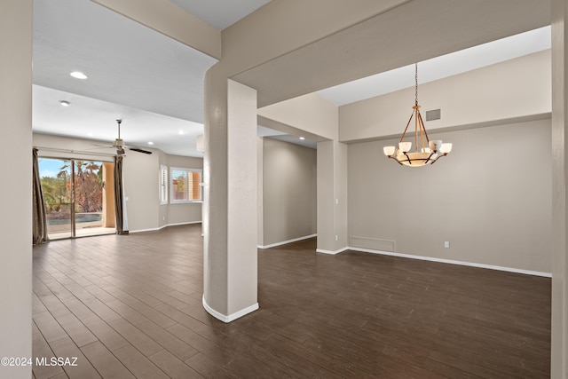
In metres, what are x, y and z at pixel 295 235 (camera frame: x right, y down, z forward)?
(0.34, 1.32, 7.12)

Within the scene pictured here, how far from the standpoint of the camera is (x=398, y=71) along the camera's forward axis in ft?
13.0

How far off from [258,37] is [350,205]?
14.4 ft

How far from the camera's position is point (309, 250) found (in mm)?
5852

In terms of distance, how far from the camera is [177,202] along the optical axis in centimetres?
1041

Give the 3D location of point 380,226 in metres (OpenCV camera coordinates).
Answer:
(2.13, 0.82, 5.50)

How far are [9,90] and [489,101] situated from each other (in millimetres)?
5543

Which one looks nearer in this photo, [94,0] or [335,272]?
[94,0]

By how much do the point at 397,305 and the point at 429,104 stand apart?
11.7 ft

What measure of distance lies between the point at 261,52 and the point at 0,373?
2744 mm

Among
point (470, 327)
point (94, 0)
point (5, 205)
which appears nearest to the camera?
point (5, 205)

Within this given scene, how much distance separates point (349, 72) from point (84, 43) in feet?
8.07

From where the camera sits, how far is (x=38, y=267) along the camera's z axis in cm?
453

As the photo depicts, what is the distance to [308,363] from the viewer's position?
6.59 feet

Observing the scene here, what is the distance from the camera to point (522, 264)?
4.13 meters

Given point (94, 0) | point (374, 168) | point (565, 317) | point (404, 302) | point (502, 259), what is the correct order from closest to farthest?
point (565, 317), point (94, 0), point (404, 302), point (502, 259), point (374, 168)

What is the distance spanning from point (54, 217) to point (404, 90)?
31.7 ft

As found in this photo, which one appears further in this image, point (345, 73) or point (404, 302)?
point (404, 302)

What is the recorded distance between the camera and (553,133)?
1103 millimetres

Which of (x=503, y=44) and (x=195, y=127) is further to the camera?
(x=195, y=127)

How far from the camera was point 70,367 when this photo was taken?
1.98 m

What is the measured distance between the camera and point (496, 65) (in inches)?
156

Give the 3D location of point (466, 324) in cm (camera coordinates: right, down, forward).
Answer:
(190, 141, 260)
